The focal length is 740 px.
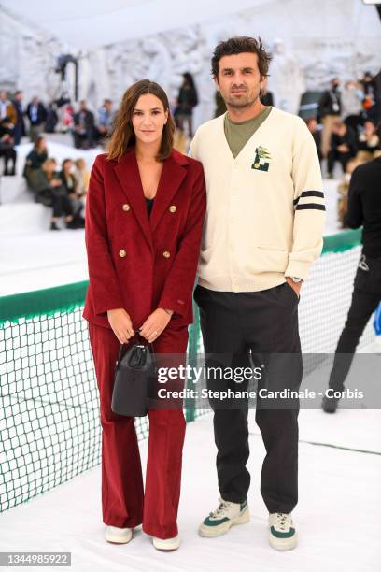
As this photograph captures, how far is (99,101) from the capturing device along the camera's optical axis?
26047 millimetres

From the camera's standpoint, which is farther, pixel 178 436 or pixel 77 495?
pixel 77 495

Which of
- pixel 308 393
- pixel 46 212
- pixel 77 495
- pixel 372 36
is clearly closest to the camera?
pixel 77 495

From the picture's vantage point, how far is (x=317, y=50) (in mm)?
25328

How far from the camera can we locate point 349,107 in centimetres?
2233

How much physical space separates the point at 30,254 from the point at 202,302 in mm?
10052

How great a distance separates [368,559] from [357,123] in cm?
1789

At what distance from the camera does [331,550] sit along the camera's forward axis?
2.79m

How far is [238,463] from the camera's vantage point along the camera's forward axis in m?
2.94

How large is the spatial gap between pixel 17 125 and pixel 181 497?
16.6 metres

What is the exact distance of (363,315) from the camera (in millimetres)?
4363

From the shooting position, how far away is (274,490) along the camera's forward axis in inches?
112

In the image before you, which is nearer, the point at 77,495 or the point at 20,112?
the point at 77,495

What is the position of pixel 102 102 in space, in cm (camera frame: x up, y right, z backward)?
(640, -308, -2566)

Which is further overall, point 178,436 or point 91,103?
point 91,103

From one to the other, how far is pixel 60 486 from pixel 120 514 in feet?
2.14

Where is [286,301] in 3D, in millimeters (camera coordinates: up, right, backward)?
(-57, 352, -2703)

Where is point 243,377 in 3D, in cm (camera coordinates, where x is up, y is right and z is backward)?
(-35, 20, -284)

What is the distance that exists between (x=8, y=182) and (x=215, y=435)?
1498 cm

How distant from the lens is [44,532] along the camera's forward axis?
114 inches

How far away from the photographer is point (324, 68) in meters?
25.1

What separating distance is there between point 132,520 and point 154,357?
66 centimetres

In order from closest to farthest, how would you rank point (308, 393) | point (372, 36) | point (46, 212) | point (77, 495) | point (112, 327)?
point (112, 327), point (77, 495), point (308, 393), point (46, 212), point (372, 36)
